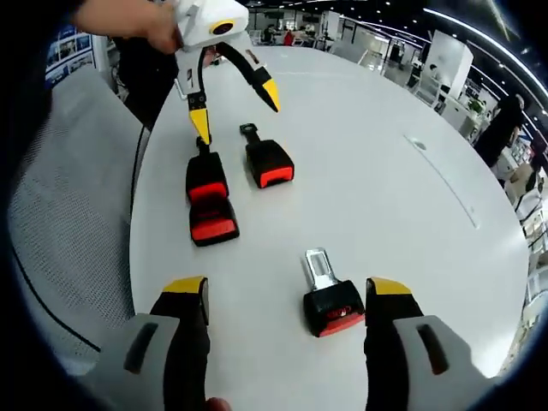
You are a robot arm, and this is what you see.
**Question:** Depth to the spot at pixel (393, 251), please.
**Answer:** roughly 7.4 inches

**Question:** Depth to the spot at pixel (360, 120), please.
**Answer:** roughly 14.7 inches

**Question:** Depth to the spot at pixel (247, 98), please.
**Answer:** roughly 15.5 inches

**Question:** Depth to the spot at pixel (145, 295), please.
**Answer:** roughly 5.4 inches

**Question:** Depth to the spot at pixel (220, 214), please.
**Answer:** roughly 6.9 inches

